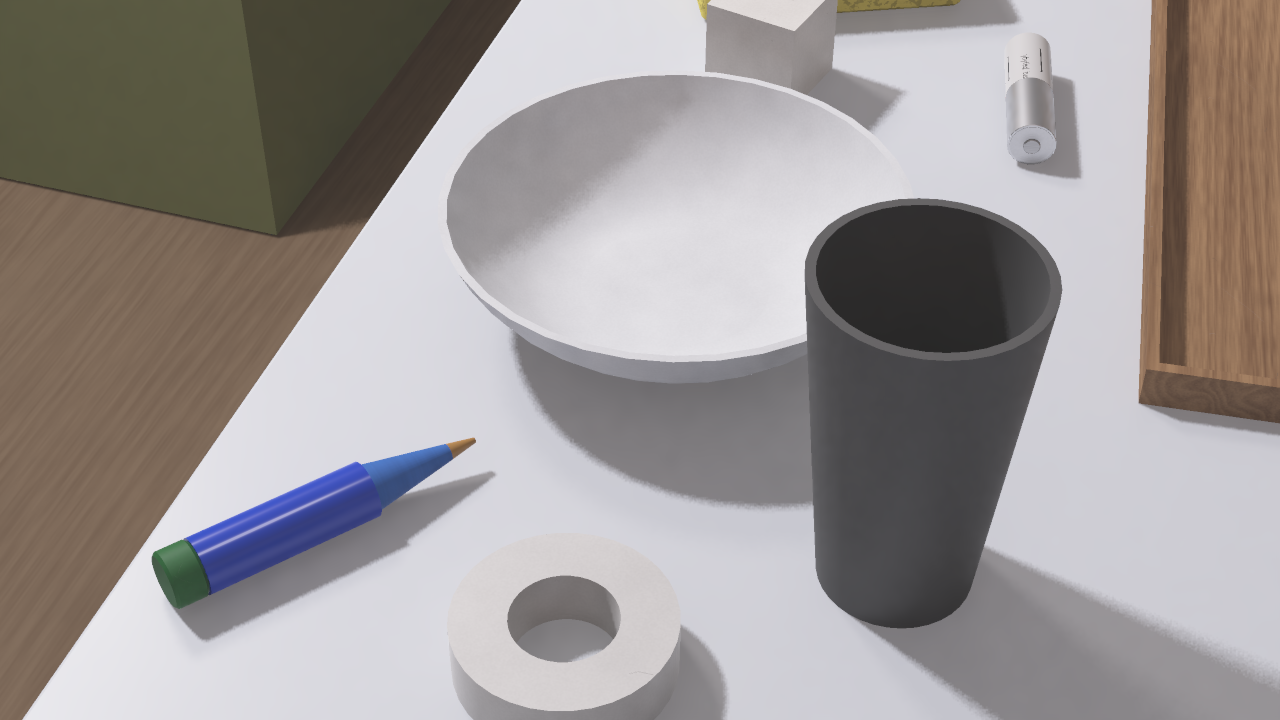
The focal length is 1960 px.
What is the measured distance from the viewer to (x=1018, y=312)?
537mm

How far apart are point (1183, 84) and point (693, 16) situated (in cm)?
20.1

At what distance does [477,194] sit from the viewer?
68.3cm

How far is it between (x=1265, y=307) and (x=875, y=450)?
224 mm

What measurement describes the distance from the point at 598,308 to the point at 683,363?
8.0 cm

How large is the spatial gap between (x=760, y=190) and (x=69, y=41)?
1.319 metres

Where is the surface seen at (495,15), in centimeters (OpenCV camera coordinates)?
(-16.7, -39.8, 226.5)

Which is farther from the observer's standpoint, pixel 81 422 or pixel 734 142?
pixel 81 422

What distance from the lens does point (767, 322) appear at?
67.0 cm

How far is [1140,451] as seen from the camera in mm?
630

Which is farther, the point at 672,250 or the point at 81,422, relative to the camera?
the point at 81,422

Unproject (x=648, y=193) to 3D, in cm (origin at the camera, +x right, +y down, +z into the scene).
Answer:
(0.3, -6.1, 71.9)

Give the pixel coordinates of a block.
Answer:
[772, 40]

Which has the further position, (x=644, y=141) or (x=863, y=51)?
(x=863, y=51)

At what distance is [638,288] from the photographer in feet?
2.242

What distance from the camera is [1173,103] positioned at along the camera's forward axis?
0.771 m

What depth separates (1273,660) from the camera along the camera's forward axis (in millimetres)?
565

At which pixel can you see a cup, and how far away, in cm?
(916, 411), 50.5 cm

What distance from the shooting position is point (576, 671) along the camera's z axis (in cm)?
53.7
